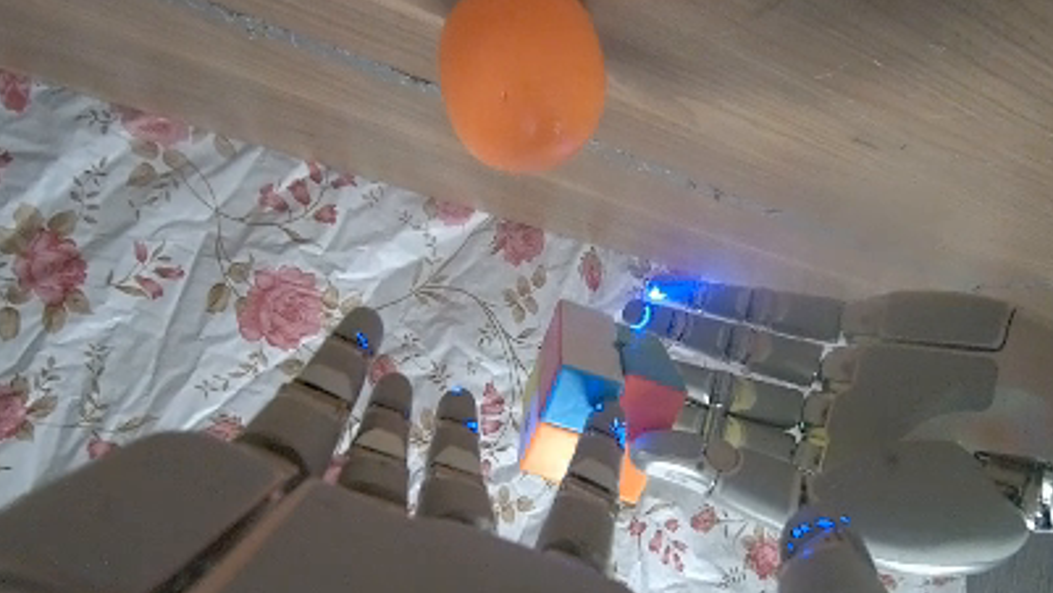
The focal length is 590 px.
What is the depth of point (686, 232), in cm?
59.7
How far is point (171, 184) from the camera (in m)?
0.548
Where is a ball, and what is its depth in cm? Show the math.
Pixel: (521, 72)
Edge pixels: (439, 73), (605, 73)
Span in pixels = 605 - 439 = 166 px
Real span ≈ 7.0 cm
Depth = focal length × real span / span in pixels = 590 × 7.0 / 166 = 24.9 cm
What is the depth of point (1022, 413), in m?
0.210
